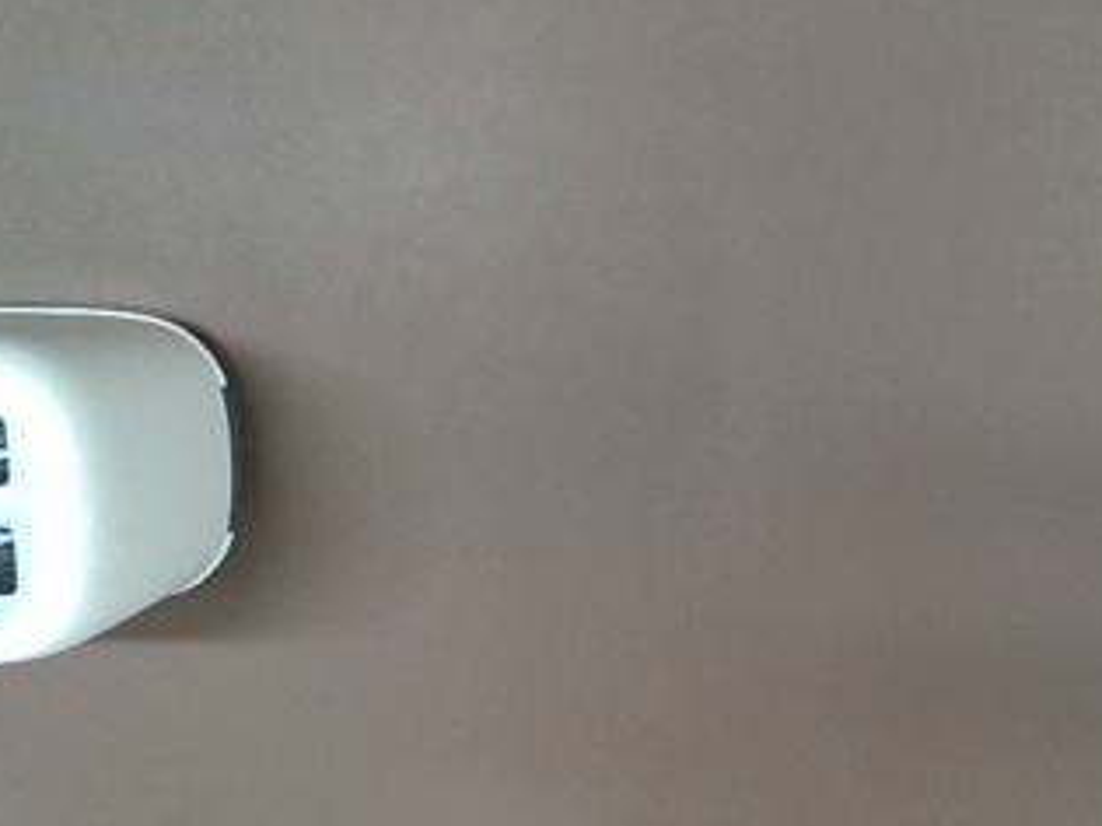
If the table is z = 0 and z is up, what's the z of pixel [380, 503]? ~0.00 metres
